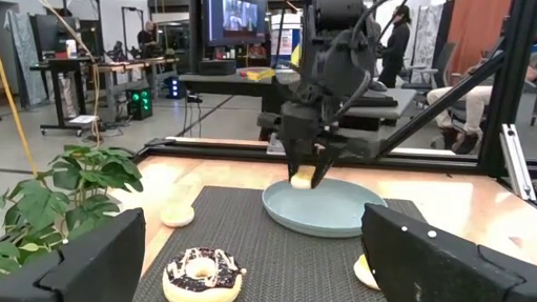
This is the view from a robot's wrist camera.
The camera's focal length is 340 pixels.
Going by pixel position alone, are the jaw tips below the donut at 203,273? No
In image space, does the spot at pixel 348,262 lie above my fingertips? No
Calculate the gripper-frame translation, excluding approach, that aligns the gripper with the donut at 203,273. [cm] Left by 2.8 cm and down by 18.0 cm
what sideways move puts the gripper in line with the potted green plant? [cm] Left by 18.1 cm
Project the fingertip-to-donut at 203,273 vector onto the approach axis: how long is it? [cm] 19.4 cm
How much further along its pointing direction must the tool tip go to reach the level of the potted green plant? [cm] 22.4 cm
